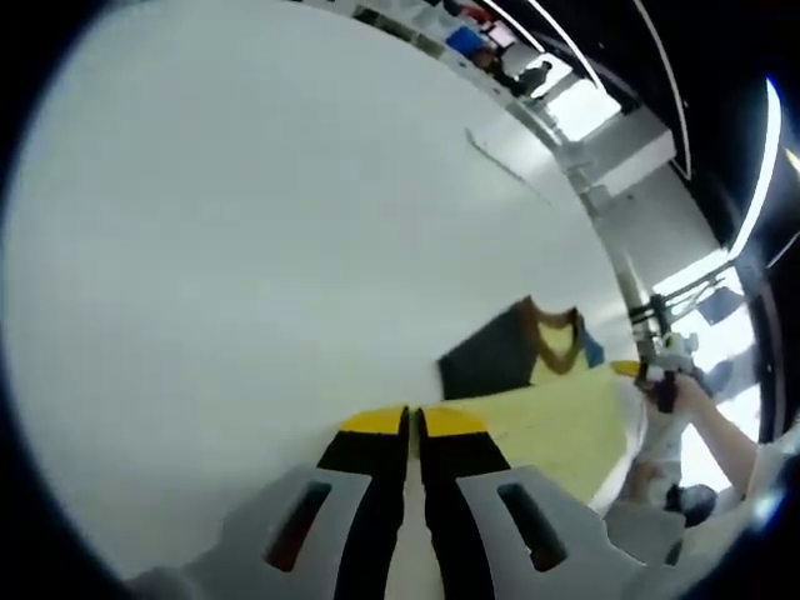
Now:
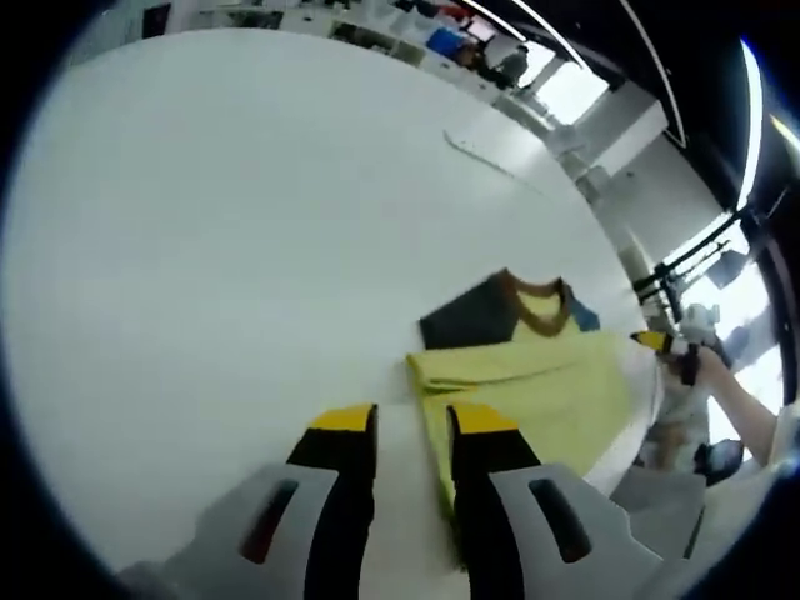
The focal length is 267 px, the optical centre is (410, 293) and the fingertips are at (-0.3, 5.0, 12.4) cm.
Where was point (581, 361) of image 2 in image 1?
[588, 400]
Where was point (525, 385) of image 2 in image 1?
[538, 430]
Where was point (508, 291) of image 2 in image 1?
[529, 323]
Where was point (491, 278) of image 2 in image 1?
[514, 307]
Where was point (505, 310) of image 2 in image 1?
[523, 343]
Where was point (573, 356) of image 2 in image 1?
[581, 395]
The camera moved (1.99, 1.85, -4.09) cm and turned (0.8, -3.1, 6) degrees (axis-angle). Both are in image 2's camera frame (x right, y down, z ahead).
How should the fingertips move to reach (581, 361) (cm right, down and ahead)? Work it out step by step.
Same point in image 1: (588, 400)
Lens distortion: too large to triangulate
Depth by eye: about 26.3 cm
Right of the camera: about 20.4 cm
Down from the camera: about 8.1 cm
Offset = (right, down, depth) - fingertips = (20.4, 8.1, 26.3) - (-0.3, 5.0, 12.4) = (20.7, 3.1, 13.9) cm
Would closing now pinch that exact spot? no
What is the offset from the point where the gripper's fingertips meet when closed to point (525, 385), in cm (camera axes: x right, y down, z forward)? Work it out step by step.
Same point in image 1: (538, 430)
Lens distortion: too large to triangulate
Depth by eye: about 20.0 cm
Right of the camera: about 9.7 cm
Down from the camera: about 7.7 cm
Offset = (right, down, depth) - fingertips = (9.7, 7.7, 20.0) - (-0.3, 5.0, 12.4) = (10.0, 2.7, 7.6) cm
Would closing now pinch that exact spot? no
